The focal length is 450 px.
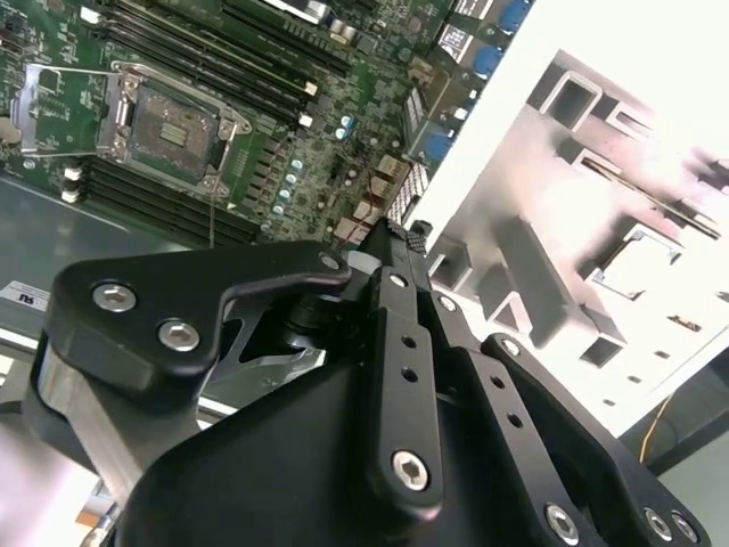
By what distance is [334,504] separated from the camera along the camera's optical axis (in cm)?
6.3

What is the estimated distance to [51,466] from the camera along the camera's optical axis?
1.293ft

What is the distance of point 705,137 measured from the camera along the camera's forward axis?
33.7 cm

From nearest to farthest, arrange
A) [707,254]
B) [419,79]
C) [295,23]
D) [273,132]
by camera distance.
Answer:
1. [419,79]
2. [295,23]
3. [273,132]
4. [707,254]

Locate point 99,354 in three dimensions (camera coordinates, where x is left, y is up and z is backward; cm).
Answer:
(4.0, -1.3, -6.8)

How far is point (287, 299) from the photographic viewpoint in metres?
0.11

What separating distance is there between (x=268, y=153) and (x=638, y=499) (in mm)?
307

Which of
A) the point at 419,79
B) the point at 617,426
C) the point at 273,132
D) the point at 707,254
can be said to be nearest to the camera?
the point at 419,79

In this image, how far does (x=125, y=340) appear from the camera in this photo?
68 mm

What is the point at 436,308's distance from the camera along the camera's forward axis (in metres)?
0.12

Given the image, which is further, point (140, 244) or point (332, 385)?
point (140, 244)

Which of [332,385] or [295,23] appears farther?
[295,23]

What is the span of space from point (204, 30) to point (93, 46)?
80 millimetres

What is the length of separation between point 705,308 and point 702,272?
43 millimetres

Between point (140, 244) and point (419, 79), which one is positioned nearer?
point (419, 79)

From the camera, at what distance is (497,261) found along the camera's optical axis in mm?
397

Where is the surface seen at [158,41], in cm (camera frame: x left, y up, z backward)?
(13.7, 15.4, -30.0)

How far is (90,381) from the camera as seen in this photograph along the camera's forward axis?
7.0cm

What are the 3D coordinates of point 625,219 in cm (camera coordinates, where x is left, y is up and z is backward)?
(-21.8, 4.2, -37.0)

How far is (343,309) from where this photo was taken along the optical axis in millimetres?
113

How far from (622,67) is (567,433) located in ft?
1.02

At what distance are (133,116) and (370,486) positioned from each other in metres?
0.34
